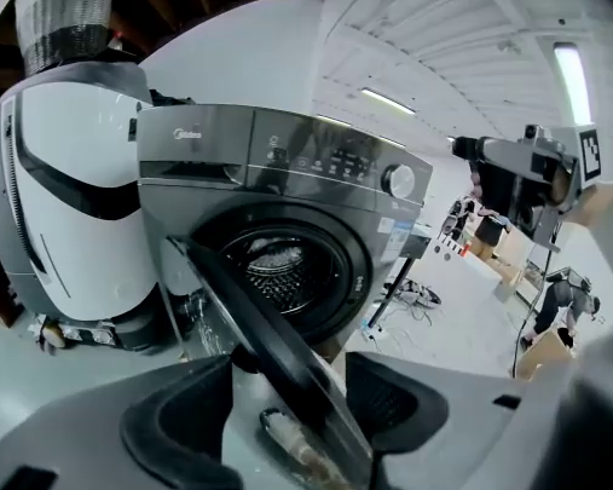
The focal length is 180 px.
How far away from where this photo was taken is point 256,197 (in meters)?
0.314

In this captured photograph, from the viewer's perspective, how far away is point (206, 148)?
10.21 inches

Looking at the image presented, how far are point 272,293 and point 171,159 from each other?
503 mm

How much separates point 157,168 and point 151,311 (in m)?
0.596

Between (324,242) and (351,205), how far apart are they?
9.7 centimetres

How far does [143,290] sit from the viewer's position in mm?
533

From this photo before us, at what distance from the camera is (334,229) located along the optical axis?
384 millimetres

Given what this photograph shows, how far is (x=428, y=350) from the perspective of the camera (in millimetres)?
1334

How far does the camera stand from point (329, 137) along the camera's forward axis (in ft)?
0.973

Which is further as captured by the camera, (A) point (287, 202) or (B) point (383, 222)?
(B) point (383, 222)

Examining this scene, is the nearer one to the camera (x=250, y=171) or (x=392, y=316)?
(x=250, y=171)

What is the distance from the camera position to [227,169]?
28.3cm

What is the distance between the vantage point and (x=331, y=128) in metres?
0.291

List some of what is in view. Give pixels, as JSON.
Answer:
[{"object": "woven basket", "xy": [68, 16]}, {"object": "white appliance", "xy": [63, 202]}]

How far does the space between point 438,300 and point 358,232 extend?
2.213 metres

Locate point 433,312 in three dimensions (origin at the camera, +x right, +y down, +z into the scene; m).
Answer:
(1.439, 0.715, 1.759)

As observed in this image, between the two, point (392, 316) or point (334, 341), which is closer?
point (334, 341)

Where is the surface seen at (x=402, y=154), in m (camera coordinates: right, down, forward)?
(0.194, -0.187, 0.341)
